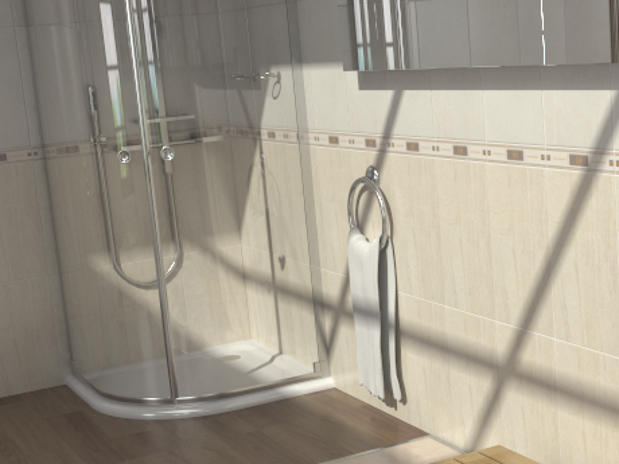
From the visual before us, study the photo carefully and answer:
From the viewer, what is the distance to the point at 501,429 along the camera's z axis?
3.80 m

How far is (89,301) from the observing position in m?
4.90

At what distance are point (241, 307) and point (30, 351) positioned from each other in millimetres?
1124

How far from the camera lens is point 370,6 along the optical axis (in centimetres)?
401

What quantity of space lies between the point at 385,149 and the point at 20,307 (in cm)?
194

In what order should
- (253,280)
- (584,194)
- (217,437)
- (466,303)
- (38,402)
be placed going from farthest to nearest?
(38,402)
(253,280)
(217,437)
(466,303)
(584,194)

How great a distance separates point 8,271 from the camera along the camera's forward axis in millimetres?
5230

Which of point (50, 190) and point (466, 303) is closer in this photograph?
point (466, 303)

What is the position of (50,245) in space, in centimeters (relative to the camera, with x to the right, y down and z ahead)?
(-113, 6, 529)

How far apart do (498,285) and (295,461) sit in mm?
979

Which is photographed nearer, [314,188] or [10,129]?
[314,188]

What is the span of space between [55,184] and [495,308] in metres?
2.19

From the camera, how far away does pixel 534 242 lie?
11.4ft

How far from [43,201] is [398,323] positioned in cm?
180

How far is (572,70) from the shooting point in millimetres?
3215

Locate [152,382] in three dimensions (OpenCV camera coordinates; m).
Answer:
(-0.62, 0.60, 4.76)

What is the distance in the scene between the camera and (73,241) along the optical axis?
498 centimetres

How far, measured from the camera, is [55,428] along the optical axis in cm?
474

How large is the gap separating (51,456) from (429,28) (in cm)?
208

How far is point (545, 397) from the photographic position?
355cm

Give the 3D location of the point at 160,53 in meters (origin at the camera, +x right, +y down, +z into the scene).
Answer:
(-0.55, -0.67, 4.54)

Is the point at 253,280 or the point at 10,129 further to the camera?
the point at 10,129

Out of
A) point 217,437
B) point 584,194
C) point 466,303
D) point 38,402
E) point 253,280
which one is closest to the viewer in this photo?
point 584,194
